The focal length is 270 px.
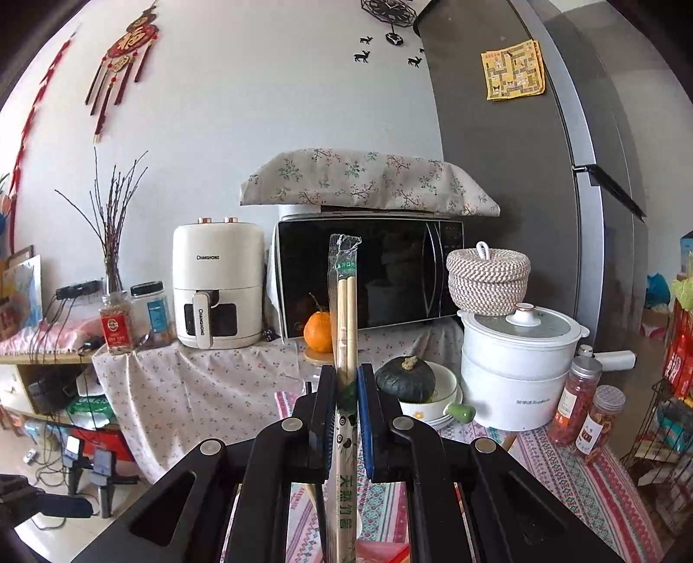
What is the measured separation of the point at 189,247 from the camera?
19.80 inches

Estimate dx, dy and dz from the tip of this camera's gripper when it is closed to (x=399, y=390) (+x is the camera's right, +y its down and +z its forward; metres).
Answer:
(0.080, 0.100, 0.273)

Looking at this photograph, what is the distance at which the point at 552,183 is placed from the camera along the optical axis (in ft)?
1.53

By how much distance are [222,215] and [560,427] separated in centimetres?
96.9

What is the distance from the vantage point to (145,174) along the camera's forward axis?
0.61 m

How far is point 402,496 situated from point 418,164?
622 mm

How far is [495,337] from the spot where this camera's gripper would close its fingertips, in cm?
31.1

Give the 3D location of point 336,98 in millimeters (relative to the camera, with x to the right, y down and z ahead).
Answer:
(-41, -728, 733)

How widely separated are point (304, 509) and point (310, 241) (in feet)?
1.51

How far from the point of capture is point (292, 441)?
73 millimetres

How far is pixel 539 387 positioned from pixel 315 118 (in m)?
0.95

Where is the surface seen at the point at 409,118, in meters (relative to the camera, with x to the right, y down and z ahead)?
(0.231, -0.707, 0.813)

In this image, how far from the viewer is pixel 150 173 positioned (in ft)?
2.03

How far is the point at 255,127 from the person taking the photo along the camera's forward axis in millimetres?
691

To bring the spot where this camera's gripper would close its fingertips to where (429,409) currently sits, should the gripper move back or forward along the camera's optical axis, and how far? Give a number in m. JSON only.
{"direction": "forward", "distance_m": 0.245}

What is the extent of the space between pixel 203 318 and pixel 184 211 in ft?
1.45

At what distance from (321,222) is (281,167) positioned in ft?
0.45

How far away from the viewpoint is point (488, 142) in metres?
0.63

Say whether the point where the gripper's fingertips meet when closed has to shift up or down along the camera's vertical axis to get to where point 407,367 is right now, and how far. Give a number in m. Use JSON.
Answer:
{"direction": "down", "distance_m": 0.067}

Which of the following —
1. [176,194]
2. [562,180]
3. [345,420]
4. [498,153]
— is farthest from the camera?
[176,194]

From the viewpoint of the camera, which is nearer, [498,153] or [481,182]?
[498,153]

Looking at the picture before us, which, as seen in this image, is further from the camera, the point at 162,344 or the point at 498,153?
the point at 498,153

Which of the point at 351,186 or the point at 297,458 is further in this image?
the point at 351,186

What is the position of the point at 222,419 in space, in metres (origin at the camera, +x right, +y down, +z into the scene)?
(-0.314, 0.284, 0.568)

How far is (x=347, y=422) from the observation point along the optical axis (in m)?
0.11

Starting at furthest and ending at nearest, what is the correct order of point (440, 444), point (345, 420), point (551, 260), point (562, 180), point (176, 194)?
point (176, 194)
point (551, 260)
point (562, 180)
point (345, 420)
point (440, 444)

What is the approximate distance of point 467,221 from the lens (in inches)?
29.02
